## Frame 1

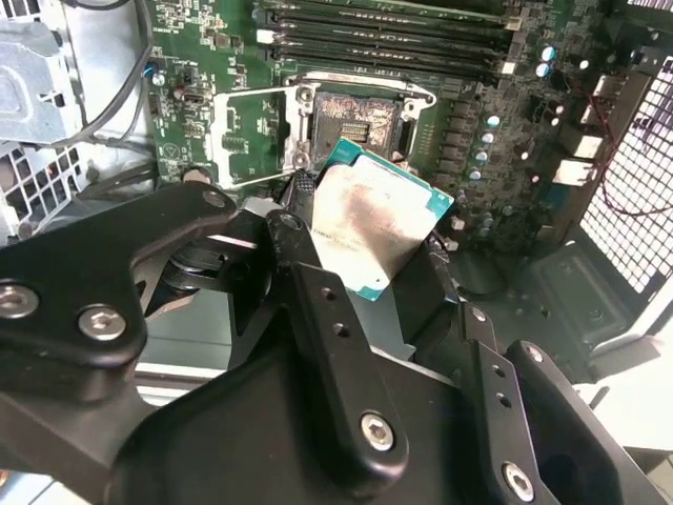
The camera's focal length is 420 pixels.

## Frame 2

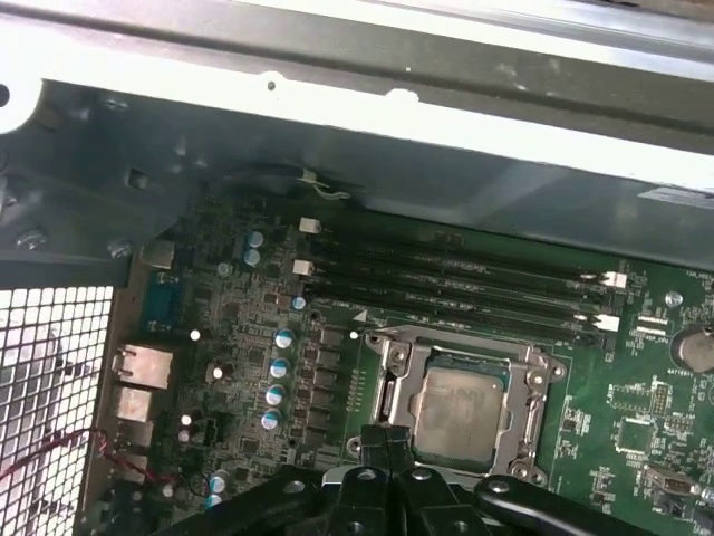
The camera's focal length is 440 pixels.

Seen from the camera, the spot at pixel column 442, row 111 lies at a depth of 8 centimetres.
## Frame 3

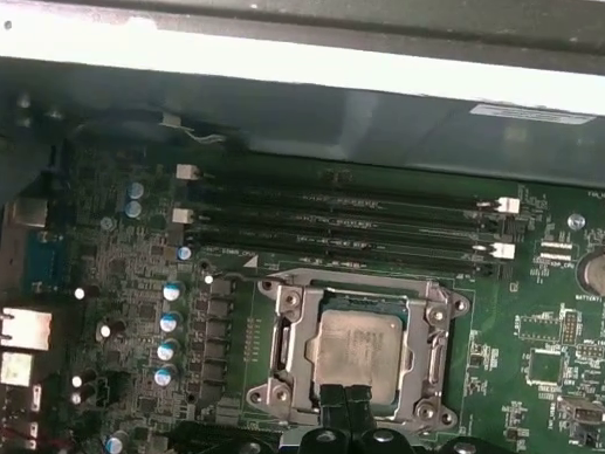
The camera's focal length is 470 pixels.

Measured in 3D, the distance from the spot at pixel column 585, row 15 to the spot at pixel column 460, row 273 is 16 centimetres.
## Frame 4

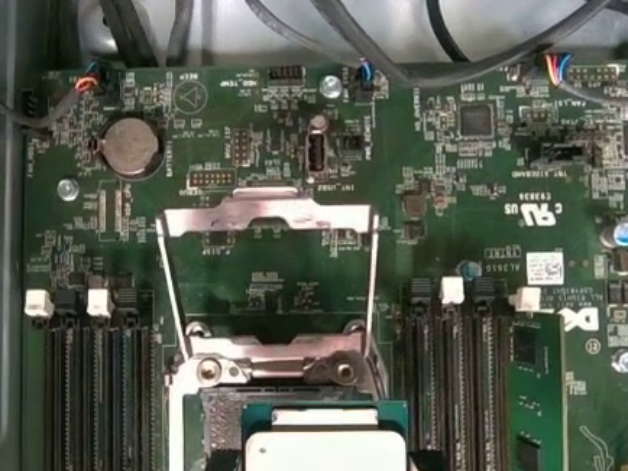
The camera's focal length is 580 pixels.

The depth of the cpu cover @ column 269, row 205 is 20 centimetres.
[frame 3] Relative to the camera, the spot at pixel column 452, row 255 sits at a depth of 22 centimetres.
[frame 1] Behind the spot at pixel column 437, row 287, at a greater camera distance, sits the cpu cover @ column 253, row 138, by 17 centimetres.
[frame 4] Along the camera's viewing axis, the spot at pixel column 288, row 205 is 20 centimetres out.
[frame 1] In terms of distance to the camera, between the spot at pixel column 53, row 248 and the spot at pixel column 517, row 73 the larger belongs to the spot at pixel column 517, row 73.
